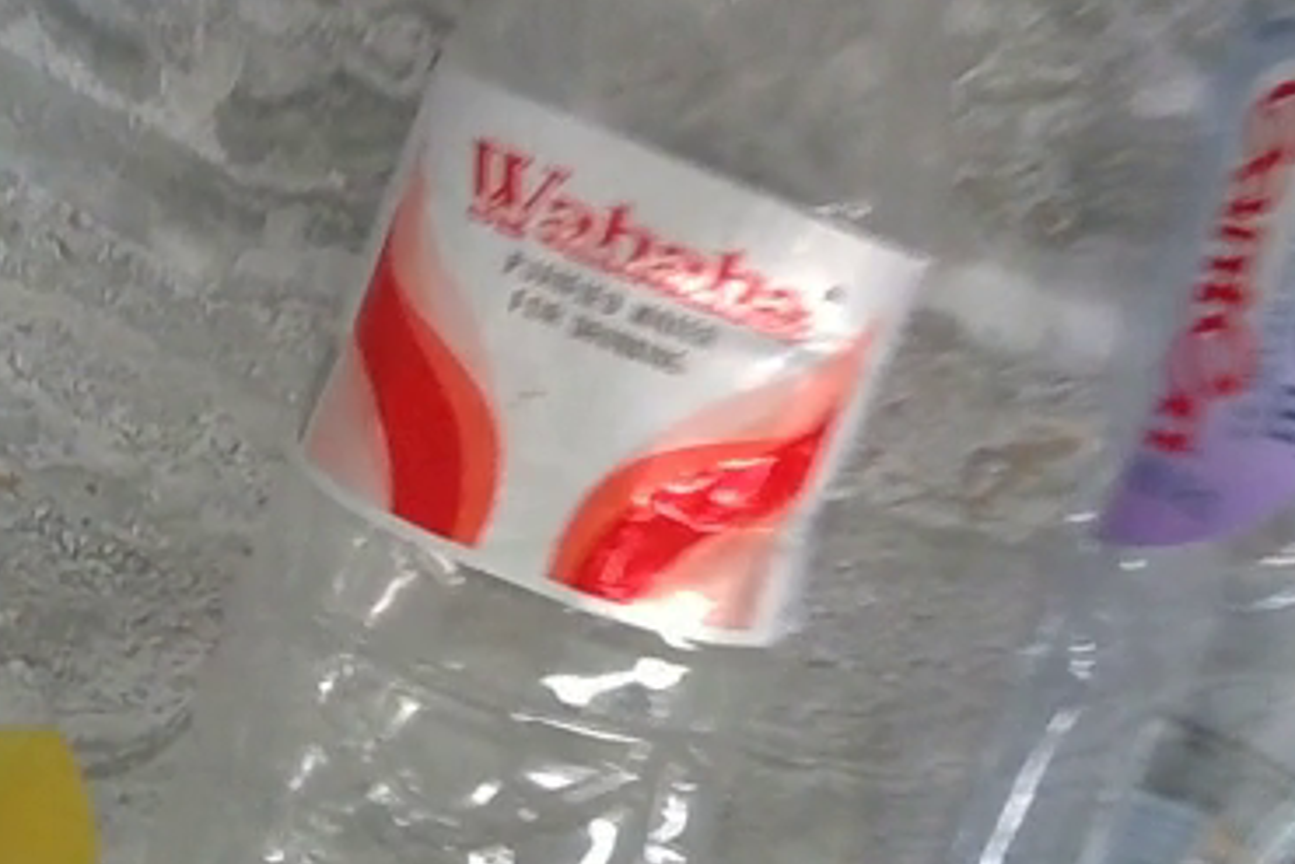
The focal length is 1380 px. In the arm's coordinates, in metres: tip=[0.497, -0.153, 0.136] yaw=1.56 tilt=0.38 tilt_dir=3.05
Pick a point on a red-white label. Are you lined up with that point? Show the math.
Red-white label: pixel (614, 369)
Spot straight below the gripper: (752, 579)
Offset right in the picture ≈ -0.014 m
Offset up in the picture ≈ 0.024 m
Picture right, in the arm's axes = (cos(yaw), sin(yaw)) = (cos(1.56), sin(1.56)) = (0.011, 1.000)
Picture up, in the arm's axes = (-sin(yaw), cos(yaw)) = (-1.000, 0.011)
Move = offset right * picture right + offset up * picture up = -0.014 * (0.011, 1.000) + 0.024 * (-1.000, 0.011) = (-0.024, -0.014) m
Goal = tip + move = (0.497, -0.153) + (-0.024, -0.014) = (0.473, -0.167) m
Length of the move = sqrt((-0.024)^2 + (-0.014)^2) = 0.028 m
Lined up (within 0.02 m)? 0.028 >= 0.02, so no
